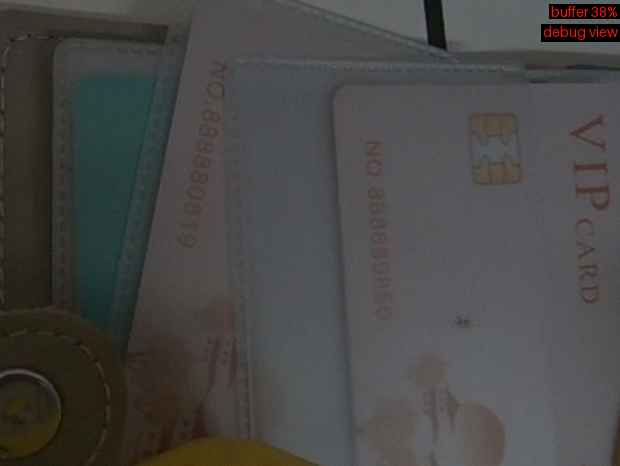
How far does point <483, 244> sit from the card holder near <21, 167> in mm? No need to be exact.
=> 71 millimeters
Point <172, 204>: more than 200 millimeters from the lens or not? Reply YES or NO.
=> NO
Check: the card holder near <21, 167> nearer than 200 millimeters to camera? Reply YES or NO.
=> YES
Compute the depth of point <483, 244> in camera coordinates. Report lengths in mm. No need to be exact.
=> 111 millimeters
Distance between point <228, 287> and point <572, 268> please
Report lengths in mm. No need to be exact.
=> 59 millimeters
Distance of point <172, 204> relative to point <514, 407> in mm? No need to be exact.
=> 62 millimeters
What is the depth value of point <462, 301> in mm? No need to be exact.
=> 109 millimeters
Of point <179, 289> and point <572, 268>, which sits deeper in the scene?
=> point <572, 268>
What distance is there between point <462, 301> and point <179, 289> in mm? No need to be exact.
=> 44 millimeters
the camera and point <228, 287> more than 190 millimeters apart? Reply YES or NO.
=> NO
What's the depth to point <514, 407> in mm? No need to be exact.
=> 112 millimeters
